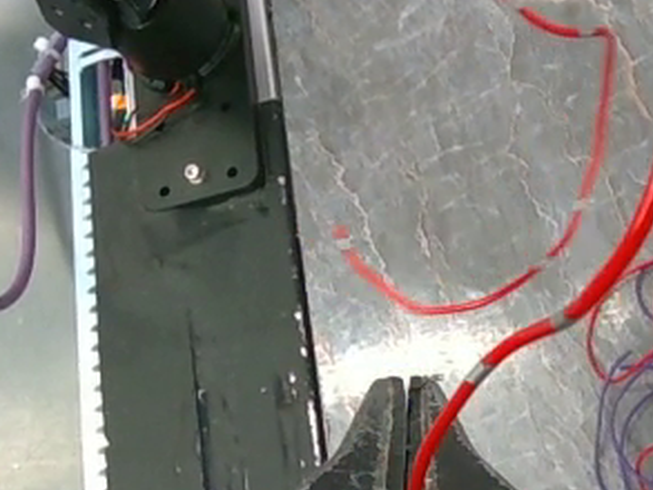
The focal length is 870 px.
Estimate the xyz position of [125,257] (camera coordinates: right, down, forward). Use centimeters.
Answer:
(-10.7, 0.7, 48.4)

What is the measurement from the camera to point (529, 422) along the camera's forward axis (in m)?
0.383

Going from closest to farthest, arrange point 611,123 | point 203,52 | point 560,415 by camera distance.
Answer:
1. point 560,415
2. point 611,123
3. point 203,52

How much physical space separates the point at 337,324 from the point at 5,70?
28.1 cm

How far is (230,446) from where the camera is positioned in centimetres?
43.1

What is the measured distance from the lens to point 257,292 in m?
0.451

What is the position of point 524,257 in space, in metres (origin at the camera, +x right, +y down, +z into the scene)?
(0.094, 0.006, 0.408)

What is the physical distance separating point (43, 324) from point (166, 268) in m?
0.079

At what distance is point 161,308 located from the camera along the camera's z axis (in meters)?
0.468

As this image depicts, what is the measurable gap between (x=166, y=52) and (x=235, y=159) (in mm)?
64

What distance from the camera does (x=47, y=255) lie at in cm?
50.7

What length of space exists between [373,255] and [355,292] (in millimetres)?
21

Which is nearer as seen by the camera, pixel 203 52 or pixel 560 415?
pixel 560 415

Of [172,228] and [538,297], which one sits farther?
[172,228]

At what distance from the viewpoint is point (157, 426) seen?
0.447 metres

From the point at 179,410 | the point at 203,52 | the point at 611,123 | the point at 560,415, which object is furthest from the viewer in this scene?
the point at 203,52

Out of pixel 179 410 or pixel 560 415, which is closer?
pixel 560 415

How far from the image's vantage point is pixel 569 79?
429 mm

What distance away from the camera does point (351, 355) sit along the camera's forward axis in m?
0.425

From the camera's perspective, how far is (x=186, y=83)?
1.606 feet

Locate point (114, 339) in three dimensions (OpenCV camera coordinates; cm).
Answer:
(-11.1, 5.1, 47.2)

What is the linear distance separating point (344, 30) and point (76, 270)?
7.78 inches

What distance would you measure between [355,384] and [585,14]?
8.61 inches
